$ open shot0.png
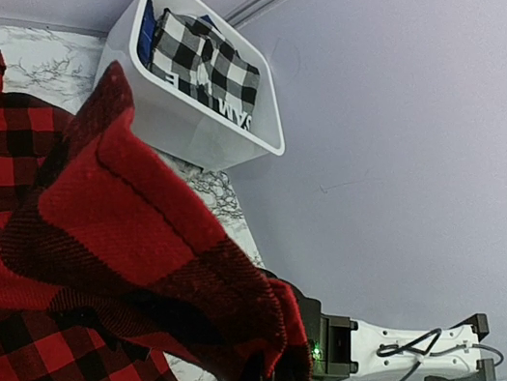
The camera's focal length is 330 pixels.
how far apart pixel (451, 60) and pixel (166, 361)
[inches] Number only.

28.2

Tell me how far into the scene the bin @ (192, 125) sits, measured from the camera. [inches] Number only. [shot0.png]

19.0

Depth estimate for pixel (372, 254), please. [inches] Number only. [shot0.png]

25.0

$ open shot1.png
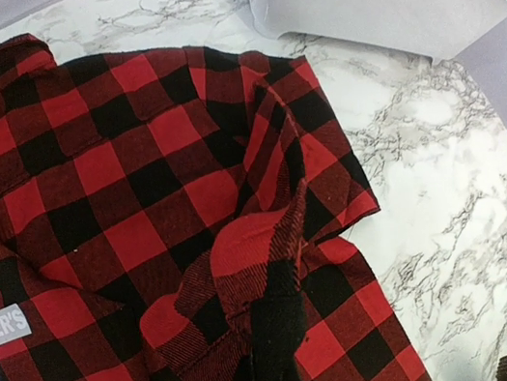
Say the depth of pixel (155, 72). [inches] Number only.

12.1

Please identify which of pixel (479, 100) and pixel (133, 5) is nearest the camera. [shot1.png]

pixel (133, 5)

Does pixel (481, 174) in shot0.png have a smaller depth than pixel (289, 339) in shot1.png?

No.

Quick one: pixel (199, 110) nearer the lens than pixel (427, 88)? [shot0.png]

Yes.

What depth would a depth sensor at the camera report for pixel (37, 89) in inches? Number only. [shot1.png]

10.3

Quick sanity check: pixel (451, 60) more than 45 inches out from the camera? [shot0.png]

No.

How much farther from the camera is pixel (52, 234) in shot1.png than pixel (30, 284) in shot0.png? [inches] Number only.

5.5

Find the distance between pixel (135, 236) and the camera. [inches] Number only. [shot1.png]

10.0

